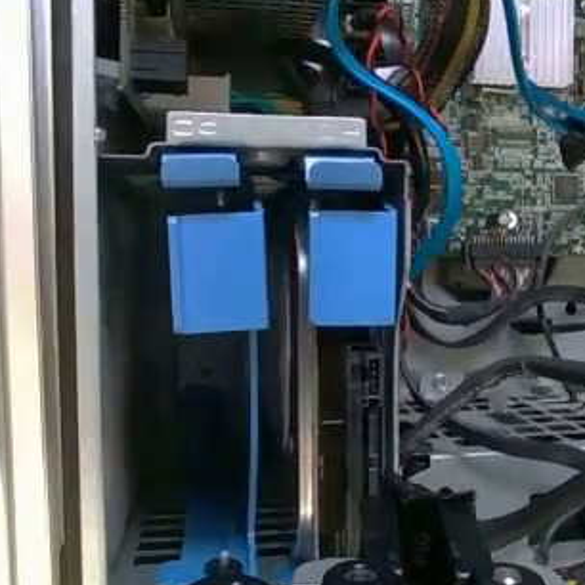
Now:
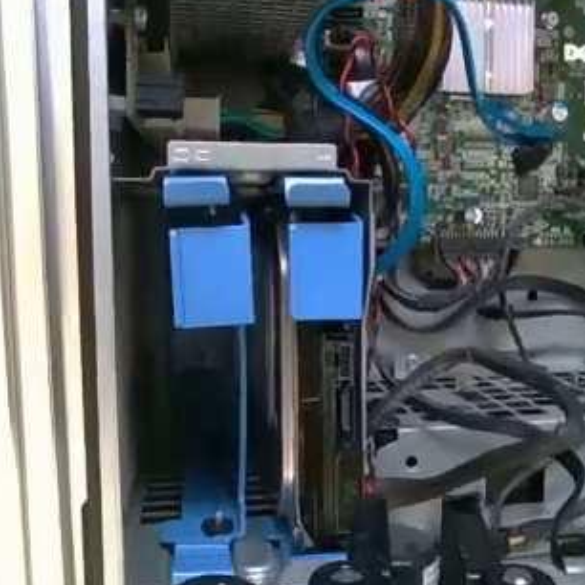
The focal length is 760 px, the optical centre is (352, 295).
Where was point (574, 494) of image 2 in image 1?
out of view
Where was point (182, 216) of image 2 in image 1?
[184, 204]
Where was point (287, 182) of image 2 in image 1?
[308, 162]
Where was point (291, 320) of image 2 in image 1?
[310, 327]
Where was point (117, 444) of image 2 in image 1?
[102, 472]
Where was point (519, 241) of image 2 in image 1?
[557, 248]
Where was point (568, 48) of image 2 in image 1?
out of view
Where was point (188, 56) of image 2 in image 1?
[196, 42]
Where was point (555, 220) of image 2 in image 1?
out of view
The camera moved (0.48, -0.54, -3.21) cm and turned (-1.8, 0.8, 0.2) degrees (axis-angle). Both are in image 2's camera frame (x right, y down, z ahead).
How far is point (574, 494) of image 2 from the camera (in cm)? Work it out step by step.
In image 1: out of view, so can't triangulate
Depth by eye ≈ 28.4 cm
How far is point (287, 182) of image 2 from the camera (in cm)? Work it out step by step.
In image 1: (308, 162)
Lens distortion: small
Corrected for the turn = (308, 162) rotated by (1.8, -0.8, -0.2) degrees = (297, 137)
Disparity in y = 137 - 182 = -45 px
Pixels from centre = 137 - 295 = -158 px
Depth = (focal length · move down - pixels from centre · move ahead) / disparity = (760 · (-0.54) - (-158) · (-3.21)) / (-45) = (-410.4 - 507.18) / (-45) = -917.58 / (-45) = 20.4 cm
